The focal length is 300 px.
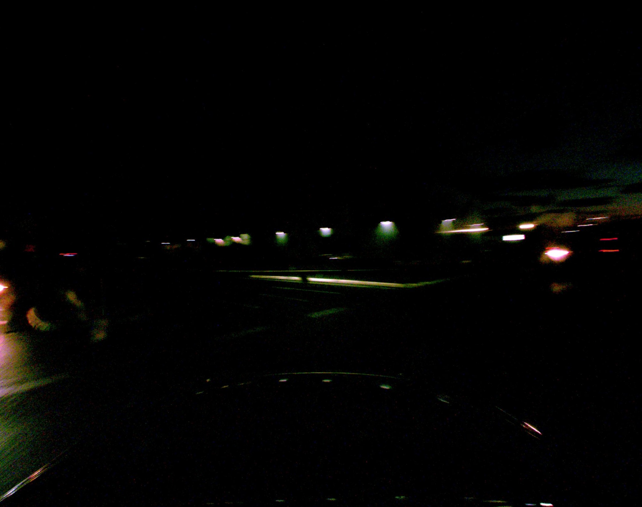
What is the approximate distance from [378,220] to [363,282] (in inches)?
1281

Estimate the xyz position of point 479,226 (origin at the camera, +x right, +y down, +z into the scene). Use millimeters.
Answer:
(33230, -5440, 63432)

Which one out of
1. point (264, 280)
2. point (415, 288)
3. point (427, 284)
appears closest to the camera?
point (415, 288)

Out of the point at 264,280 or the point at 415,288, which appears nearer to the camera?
the point at 415,288

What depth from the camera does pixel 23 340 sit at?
657 cm

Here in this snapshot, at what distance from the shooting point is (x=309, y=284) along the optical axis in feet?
49.8

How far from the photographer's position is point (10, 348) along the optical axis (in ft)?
19.7

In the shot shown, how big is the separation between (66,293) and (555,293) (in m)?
22.6

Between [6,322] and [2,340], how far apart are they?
358 centimetres

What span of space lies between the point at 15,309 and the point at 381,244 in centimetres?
4087

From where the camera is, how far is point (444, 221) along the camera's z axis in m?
44.7

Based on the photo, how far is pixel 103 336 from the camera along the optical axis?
664cm

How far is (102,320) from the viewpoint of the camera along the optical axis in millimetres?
7865

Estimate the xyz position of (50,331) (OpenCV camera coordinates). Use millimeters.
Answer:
(-6977, 1986, 7515)

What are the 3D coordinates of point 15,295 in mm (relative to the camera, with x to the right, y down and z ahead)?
(-17756, 2441, 16892)

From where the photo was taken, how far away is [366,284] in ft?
47.1

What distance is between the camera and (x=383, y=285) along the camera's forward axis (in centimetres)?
1382

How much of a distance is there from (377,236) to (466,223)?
19.6m

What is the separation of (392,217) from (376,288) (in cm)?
3341

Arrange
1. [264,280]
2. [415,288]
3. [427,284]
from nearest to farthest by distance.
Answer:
[415,288] < [427,284] < [264,280]

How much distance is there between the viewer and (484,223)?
67079 mm
